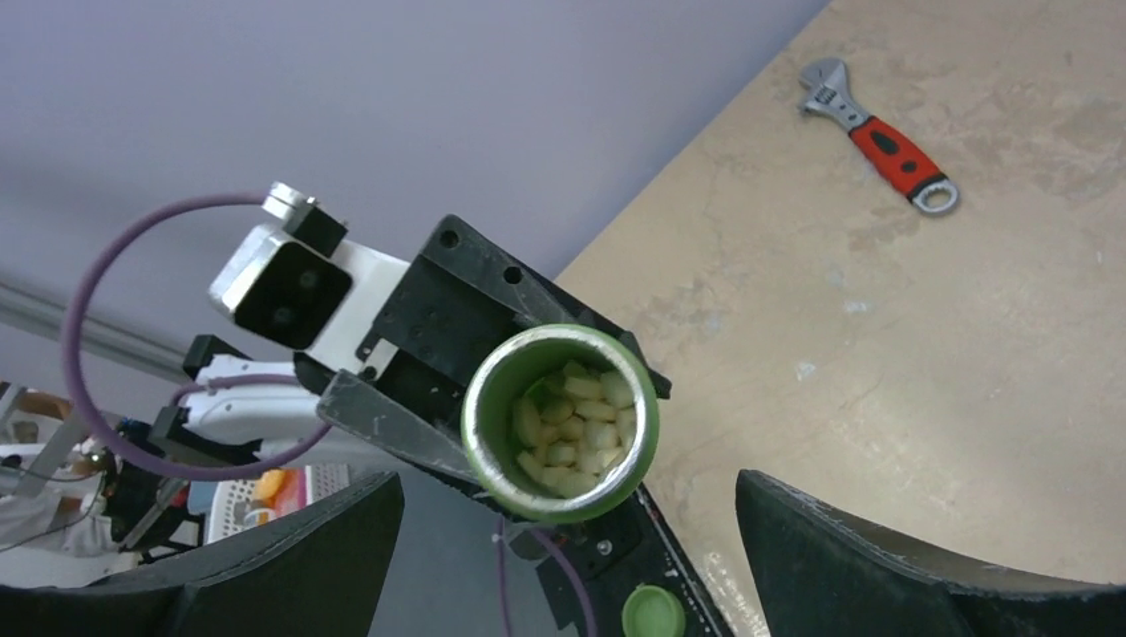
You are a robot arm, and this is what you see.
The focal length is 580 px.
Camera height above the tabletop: 47 cm.
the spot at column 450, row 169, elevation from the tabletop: 19 cm.
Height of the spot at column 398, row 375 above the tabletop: 33 cm.
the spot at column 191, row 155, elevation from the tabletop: 40 cm.
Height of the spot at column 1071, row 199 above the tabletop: 0 cm.
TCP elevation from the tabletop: 36 cm.
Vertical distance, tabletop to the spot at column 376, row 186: 24 cm.
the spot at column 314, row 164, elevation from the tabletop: 31 cm.
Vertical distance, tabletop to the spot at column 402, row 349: 34 cm.
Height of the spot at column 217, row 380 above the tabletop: 32 cm.
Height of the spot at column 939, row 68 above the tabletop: 0 cm.
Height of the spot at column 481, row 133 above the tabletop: 19 cm.
